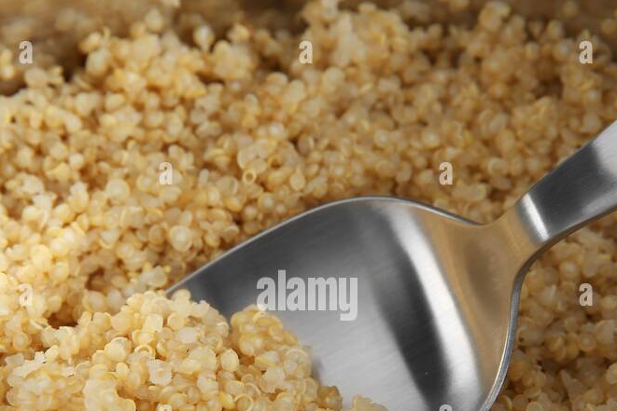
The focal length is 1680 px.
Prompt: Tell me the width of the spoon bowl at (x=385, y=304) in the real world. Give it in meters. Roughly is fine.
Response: Around 0.05m.

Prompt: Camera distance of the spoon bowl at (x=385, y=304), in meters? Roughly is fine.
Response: Around 0.27m.

